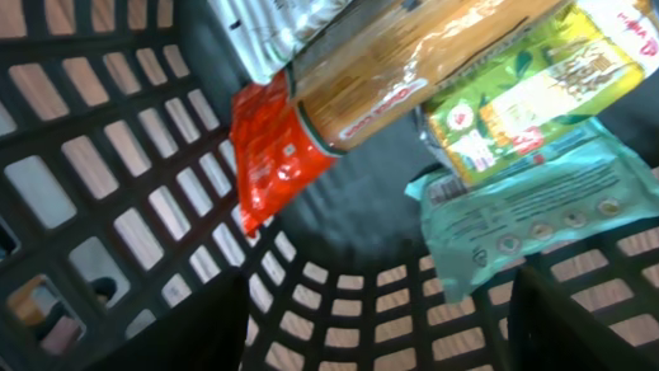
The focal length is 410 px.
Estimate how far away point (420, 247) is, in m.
0.29
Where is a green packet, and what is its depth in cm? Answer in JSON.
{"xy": [569, 195], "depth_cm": 23.0}
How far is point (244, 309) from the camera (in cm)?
9.3
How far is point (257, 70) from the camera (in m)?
0.24
